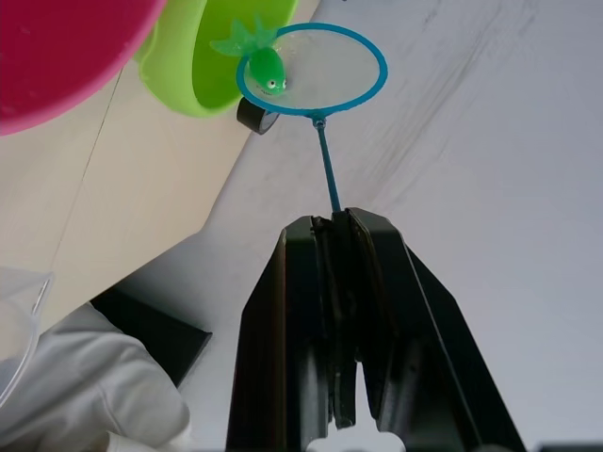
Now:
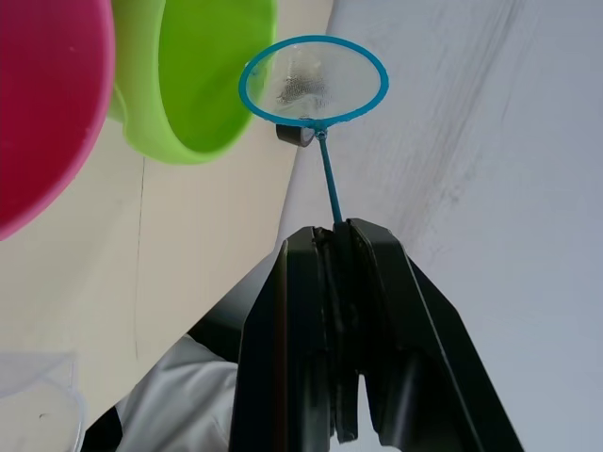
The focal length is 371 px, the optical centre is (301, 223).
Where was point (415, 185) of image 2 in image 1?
[352, 197]
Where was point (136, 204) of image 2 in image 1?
[88, 146]
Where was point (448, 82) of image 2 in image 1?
[402, 111]
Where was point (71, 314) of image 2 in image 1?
out of view
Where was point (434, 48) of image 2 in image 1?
[397, 77]
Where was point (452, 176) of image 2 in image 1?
[386, 197]
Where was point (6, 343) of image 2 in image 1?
out of view
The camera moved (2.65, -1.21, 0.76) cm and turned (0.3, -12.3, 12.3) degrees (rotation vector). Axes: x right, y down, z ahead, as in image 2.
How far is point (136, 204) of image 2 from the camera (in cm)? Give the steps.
In image 1: (88, 146)
Lens distortion: small
Without the rotation = (88, 146) rotated by (-0.3, 12.3, -12.3) degrees = (173, 190)
Parallax in x = 173 − 136 = 37 px
Pixels from centre = 173 − 301 = -128 px
Depth = (focal length × move right − pixels from centre × move ahead) / parallax = (371 × 2.65 − (-128) × 0.76) / 37 = (983.15 − (-97.28)) / 37 = 1080.43 / 37 = 29.2 cm
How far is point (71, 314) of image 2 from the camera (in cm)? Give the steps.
In image 1: out of view, so can't triangulate
Depth by eye ≈ 27.1 cm
